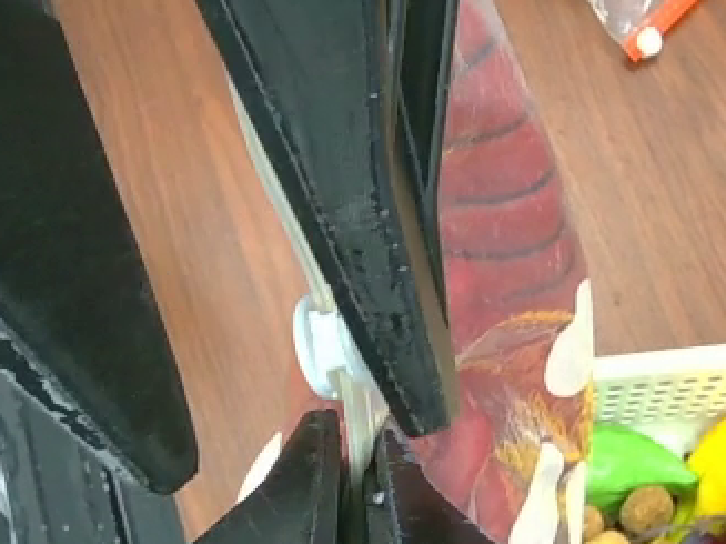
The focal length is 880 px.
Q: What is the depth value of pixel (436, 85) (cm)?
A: ~11.4 cm
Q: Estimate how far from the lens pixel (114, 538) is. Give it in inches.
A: ~19.7 in
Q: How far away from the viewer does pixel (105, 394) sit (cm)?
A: ~10.6 cm
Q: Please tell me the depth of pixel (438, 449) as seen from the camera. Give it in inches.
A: ~6.4 in
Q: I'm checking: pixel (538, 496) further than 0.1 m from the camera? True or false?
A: true
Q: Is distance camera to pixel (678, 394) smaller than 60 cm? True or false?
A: true
